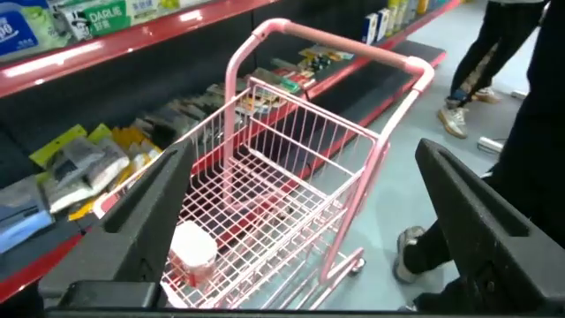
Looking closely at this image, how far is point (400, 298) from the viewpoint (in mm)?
1184

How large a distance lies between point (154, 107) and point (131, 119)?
0.089m

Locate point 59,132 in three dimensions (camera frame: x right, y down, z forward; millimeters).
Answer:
(-657, -84, 876)

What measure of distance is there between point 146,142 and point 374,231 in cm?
104.3

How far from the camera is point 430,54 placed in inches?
84.36

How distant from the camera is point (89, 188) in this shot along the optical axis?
81.8 cm

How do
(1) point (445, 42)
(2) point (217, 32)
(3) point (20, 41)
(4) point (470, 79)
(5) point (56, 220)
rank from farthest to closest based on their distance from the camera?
(1) point (445, 42)
(4) point (470, 79)
(2) point (217, 32)
(5) point (56, 220)
(3) point (20, 41)

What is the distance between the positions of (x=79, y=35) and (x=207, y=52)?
574 mm

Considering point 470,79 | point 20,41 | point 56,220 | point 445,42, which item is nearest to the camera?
point 20,41

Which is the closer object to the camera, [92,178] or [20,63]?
[20,63]

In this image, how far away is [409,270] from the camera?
1133mm

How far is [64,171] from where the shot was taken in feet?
2.621

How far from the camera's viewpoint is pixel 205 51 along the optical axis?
1.085 metres

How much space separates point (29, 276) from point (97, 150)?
34.3 centimetres

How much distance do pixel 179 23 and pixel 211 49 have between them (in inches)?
17.24

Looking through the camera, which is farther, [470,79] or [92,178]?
[470,79]

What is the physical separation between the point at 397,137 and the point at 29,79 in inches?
65.92

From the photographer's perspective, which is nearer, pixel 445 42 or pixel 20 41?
pixel 20 41

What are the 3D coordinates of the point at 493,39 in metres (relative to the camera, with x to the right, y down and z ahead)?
(1.070, -0.608, 1.456)

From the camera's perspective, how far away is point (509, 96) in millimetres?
1947

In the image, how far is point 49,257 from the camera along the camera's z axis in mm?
743

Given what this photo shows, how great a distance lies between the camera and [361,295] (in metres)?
1.191

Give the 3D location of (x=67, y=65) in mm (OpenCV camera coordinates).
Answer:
(-400, -180, 552)
